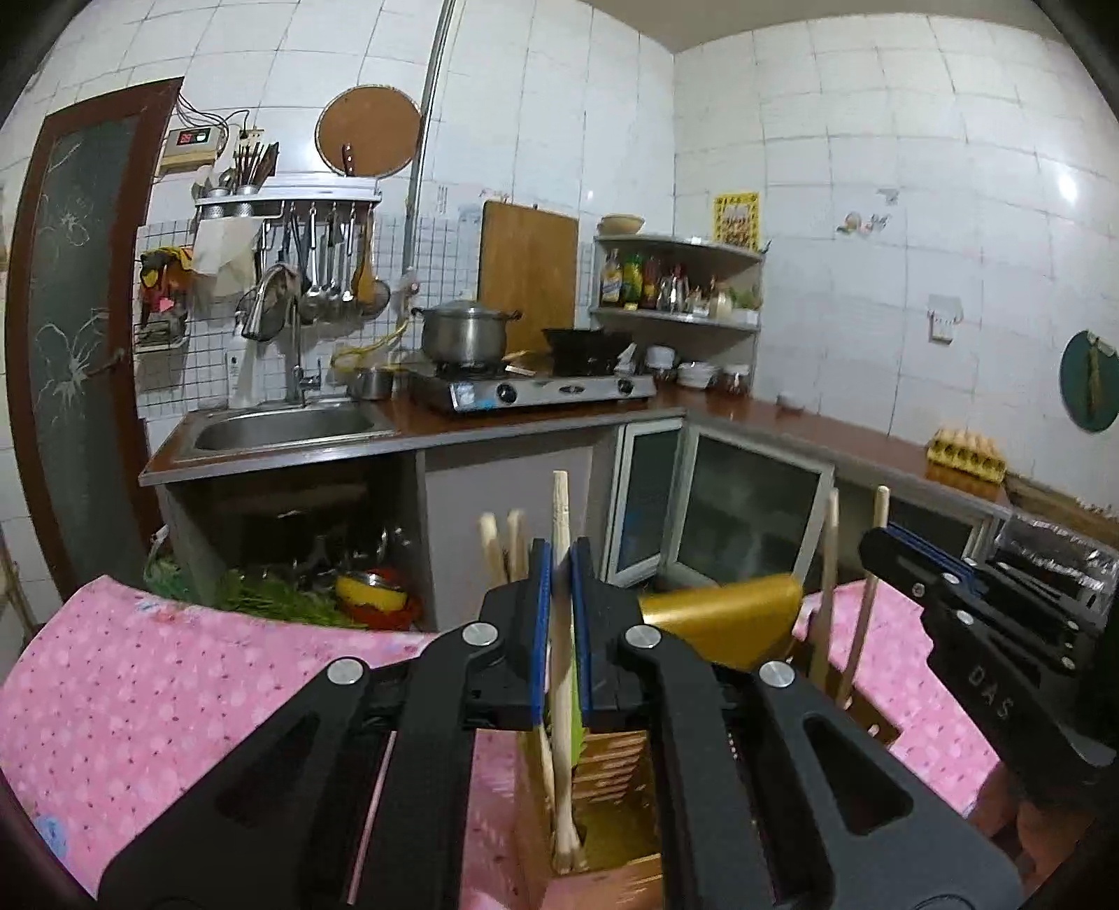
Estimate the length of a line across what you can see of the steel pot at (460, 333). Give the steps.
True size ≈ 16.9 cm
Opposite edges: (466, 303), (466, 366)
Apparent size = 366 - 303 = 63 px
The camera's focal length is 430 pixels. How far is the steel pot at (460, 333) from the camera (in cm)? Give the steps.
Depth = focal length × true size / apparent size = 430 × 16.9 / 63 = 115.3 cm
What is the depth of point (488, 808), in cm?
18.4
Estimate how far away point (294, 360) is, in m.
1.041
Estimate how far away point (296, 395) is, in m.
1.102
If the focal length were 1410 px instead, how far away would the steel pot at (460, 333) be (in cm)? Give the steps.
Depth = focal length × true size / apparent size = 1410 × 16.9 / 63 = 378.2 cm
